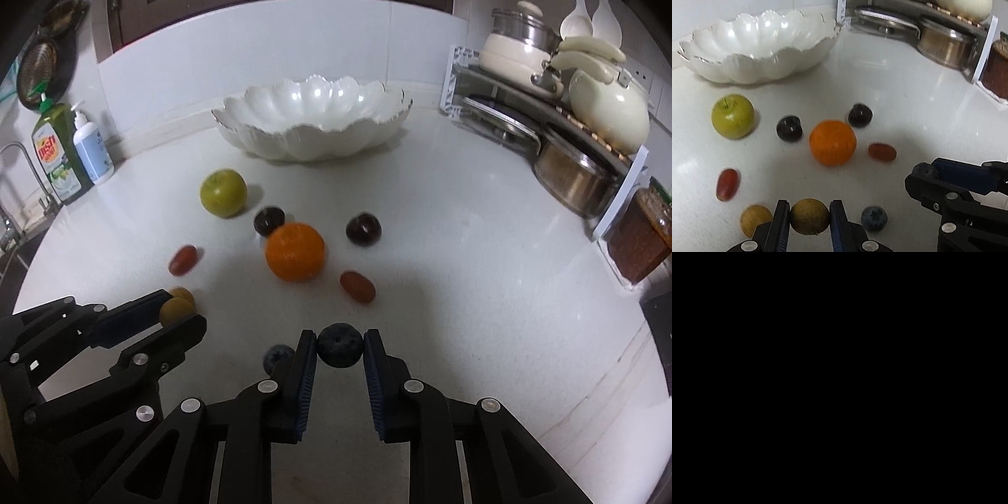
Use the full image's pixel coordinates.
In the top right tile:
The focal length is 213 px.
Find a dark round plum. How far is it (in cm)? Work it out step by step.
Location: (789, 129)
Edge pixels: (789, 115), (789, 142)
Size in the image = 142 − 115 = 27 px
Real size ≈ 2.9 cm
Depth = focal length × real size ÷ size in the image = 213 × 2.9 ÷ 27 = 22.9 cm
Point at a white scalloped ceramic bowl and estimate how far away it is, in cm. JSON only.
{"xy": [760, 48], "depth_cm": 39.9}
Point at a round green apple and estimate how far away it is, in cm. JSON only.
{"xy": [733, 117], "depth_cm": 20.4}
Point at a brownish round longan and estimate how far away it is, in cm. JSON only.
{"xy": [810, 216], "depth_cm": 11.1}
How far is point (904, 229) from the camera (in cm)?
16.2
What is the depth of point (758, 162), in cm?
21.1
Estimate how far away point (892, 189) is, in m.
0.190
